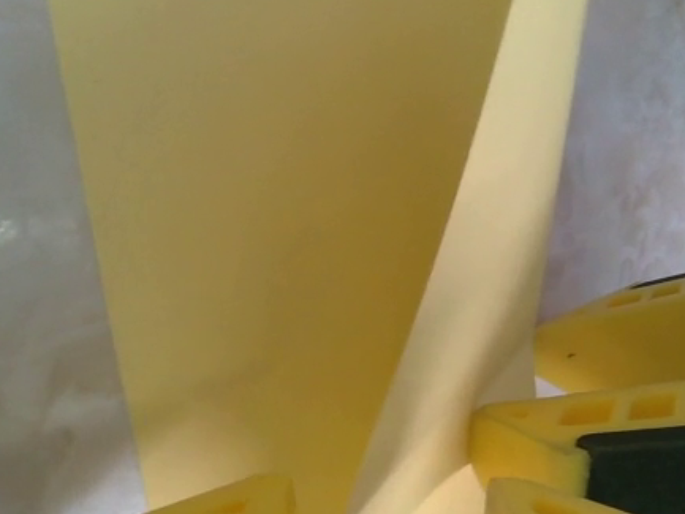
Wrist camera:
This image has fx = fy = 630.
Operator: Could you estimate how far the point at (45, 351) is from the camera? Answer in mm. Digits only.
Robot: 94
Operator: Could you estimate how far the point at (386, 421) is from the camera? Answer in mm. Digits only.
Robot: 138
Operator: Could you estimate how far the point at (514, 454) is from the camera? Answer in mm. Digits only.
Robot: 109
